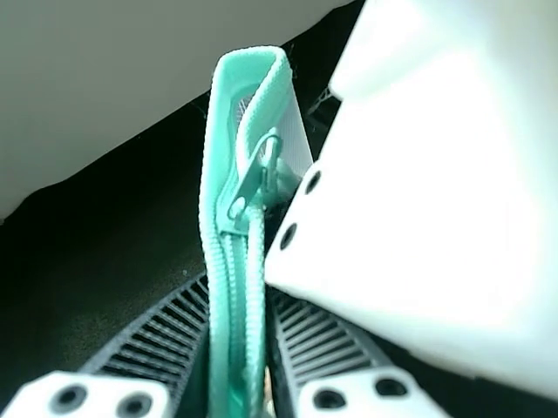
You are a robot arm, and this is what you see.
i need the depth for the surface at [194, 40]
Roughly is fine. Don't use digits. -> four hundred eighteen millimetres
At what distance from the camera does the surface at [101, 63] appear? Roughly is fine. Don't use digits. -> three hundred ninety millimetres
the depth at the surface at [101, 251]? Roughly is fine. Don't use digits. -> four hundred two millimetres
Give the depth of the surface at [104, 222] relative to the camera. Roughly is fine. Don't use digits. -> four hundred twenty-three millimetres
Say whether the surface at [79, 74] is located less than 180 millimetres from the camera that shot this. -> no
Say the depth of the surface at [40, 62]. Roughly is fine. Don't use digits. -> three hundred sixty-three millimetres
